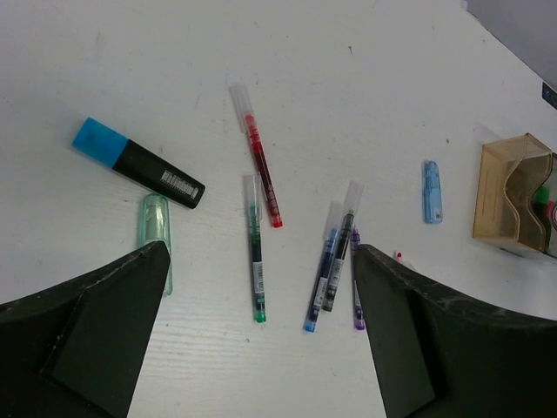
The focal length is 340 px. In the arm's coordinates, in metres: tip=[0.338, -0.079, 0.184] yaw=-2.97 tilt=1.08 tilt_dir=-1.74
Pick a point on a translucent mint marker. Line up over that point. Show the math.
Translucent mint marker: pixel (157, 228)
Spot straight below the gripper: (163, 247)
Error right in the picture ≈ -0.008 m
Error up in the picture ≈ 0.016 m
Picture right, in the arm's axes = (cos(yaw), sin(yaw)) = (cos(-2.97), sin(-2.97)) = (-0.985, -0.171)
Picture up, in the arm's axes = (-sin(yaw), cos(yaw)) = (0.171, -0.985)
Move = error right × picture right + error up × picture up = -0.008 × (-0.985, -0.171) + 0.016 × (0.171, -0.985) = (0.011, -0.014) m
Goal = tip + move = (0.338, -0.079) + (0.011, -0.014) = (0.349, -0.093) m
Length of the move = √(0.011² + (-0.014)²) = 0.018 m
Lined up before moving (within 0.02 m)? 0.018 < 0.02, so yes
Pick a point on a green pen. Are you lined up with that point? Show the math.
Green pen: pixel (255, 253)
Spot straight below the gripper: (163, 247)
Error right in the picture ≈ 0.084 m
Error up in the picture ≈ -0.005 m
Picture right, in the arm's axes = (cos(yaw), sin(yaw)) = (cos(-2.97), sin(-2.97)) = (-0.985, -0.171)
Picture up, in the arm's axes = (-sin(yaw), cos(yaw)) = (0.171, -0.985)
Move = error right × picture right + error up × picture up = 0.084 × (-0.985, -0.171) + (-0.005) × (0.171, -0.985) = (-0.084, -0.009) m
Goal = tip + move = (0.338, -0.079) + (-0.084, -0.009) = (0.254, -0.088) m
Length of the move = √((-0.084)² + (-0.009)²) = 0.084 m
Lined up (within 0.02 m)? 0.084 ≥ 0.02, so no
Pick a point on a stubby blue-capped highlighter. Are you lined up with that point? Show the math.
Stubby blue-capped highlighter: pixel (139, 164)
Spot straight below the gripper: (163, 247)
Error right in the picture ≈ -0.025 m
Error up in the picture ≈ 0.065 m
Picture right, in the arm's axes = (cos(yaw), sin(yaw)) = (cos(-2.97), sin(-2.97)) = (-0.985, -0.171)
Picture up, in the arm's axes = (-sin(yaw), cos(yaw)) = (0.171, -0.985)
Move = error right × picture right + error up × picture up = -0.025 × (-0.985, -0.171) + 0.065 × (0.171, -0.985) = (0.036, -0.060) m
Goal = tip + move = (0.338, -0.079) + (0.036, -0.060) = (0.374, -0.139) m
Length of the move = √(0.036² + (-0.060)²) = 0.070 m
Lined up (within 0.02 m)? 0.070 ≥ 0.02, so no
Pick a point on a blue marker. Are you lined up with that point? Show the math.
Blue marker: pixel (431, 192)
Spot straight below the gripper: (163, 247)
Error right in the picture ≈ 0.342 m
Error up in the picture ≈ 0.074 m
Picture right, in the arm's axes = (cos(yaw), sin(yaw)) = (cos(-2.97), sin(-2.97)) = (-0.985, -0.171)
Picture up, in the arm's axes = (-sin(yaw), cos(yaw)) = (0.171, -0.985)
Move = error right × picture right + error up × picture up = 0.342 × (-0.985, -0.171) + 0.074 × (0.171, -0.985) = (-0.324, -0.131) m
Goal = tip + move = (0.338, -0.079) + (-0.324, -0.131) = (0.014, -0.210) m
Length of the move = √((-0.324)² + (-0.131)²) = 0.349 m
Lined up (within 0.02 m)? 0.349 ≥ 0.02, so no
